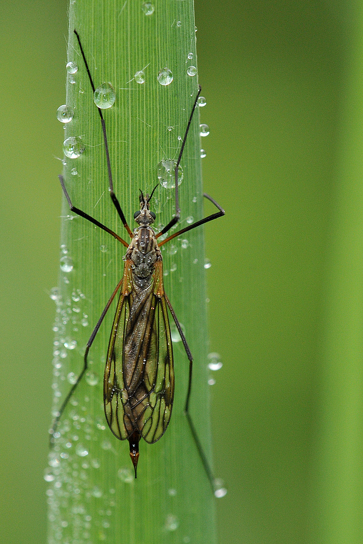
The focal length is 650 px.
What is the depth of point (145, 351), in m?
0.040
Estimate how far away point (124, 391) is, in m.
0.038
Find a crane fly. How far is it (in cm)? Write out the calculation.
Pixel: (139, 323)
Edge pixels: (77, 33), (136, 474)
Size in pixels = √((136 − 77)² + (474 − 33)²) = 445 px
Actual size ≈ 2.6 cm
Distance = focal length × actual size / size in pixels = 650 × 2.6 / 445 = 3.8 cm
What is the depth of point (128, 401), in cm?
3.8
